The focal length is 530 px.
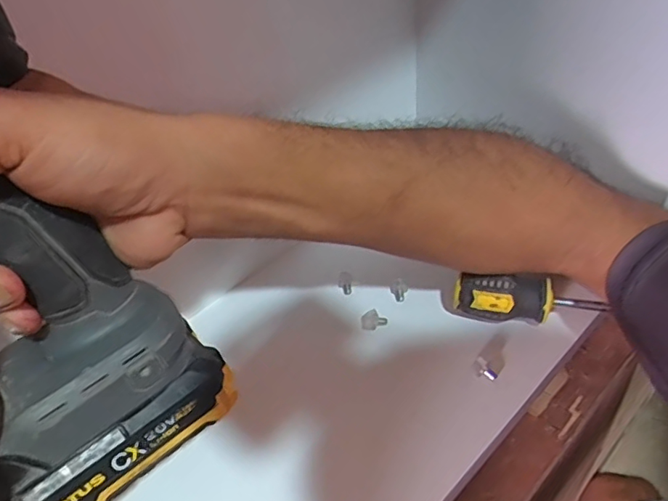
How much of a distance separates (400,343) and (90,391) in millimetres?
200

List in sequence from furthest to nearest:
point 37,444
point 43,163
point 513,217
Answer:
point 513,217
point 37,444
point 43,163

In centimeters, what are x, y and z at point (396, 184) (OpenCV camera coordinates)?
(3.0, -3.2, 25.4)

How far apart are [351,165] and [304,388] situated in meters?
0.164

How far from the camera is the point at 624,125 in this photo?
35.2cm

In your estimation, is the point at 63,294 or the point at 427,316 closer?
the point at 63,294

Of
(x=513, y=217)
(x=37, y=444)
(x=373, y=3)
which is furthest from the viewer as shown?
(x=373, y=3)

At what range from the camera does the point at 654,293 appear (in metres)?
0.267

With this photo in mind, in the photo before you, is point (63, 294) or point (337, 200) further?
point (337, 200)

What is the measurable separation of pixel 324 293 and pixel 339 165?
0.153m

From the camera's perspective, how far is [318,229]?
259 mm

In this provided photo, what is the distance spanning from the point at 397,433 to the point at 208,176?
0.215 m

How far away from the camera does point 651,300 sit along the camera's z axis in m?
0.265

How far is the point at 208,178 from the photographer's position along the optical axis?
22.0 centimetres

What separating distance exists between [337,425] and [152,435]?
14.0 cm

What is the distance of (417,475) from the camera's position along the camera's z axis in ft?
1.096

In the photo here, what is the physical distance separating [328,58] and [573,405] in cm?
37.9

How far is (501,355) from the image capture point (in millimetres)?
328

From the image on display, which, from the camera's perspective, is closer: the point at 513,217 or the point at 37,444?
the point at 37,444

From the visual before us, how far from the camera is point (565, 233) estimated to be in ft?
0.955

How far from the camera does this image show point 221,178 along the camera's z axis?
223 millimetres

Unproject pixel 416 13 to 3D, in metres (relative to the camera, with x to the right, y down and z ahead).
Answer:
(0.062, -0.178, 0.396)

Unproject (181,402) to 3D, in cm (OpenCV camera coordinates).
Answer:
(-6.8, 6.8, 23.4)
